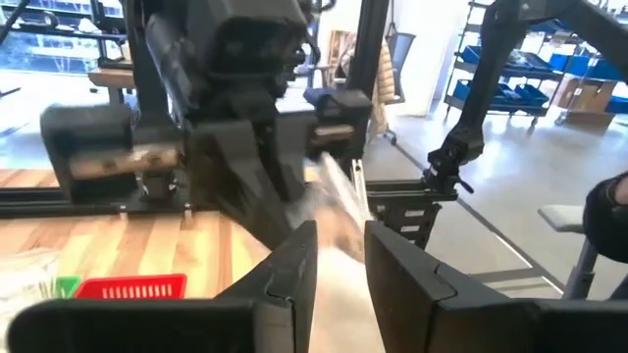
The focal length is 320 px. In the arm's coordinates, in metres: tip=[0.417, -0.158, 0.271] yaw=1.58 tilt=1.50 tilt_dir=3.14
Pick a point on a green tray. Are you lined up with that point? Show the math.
Green tray: at (69, 283)
Spot straight below the gripper: below the image
Offset right in the image ≈ -0.270 m
Offset up in the image ≈ 0.184 m
Image right, in the arm's axes = (cos(yaw), sin(yaw)) = (cos(1.58), sin(1.58)) = (-0.009, 1.000)
Image up, in the arm's axes = (-sin(yaw), cos(yaw)) = (-1.000, -0.009)
Move = offset right · image right + offset up · image up = -0.270 · (-0.009, 1.000) + 0.184 · (-1.000, -0.009) = (-0.182, -0.272) m
New position = tip + move = (0.417, -0.158) + (-0.182, -0.272) = (0.235, -0.430) m
Distance to move = √((-0.182)² + (-0.272)²) = 0.327 m
Lined up (within 0.02 m)? 0.327 ≥ 0.02, so no
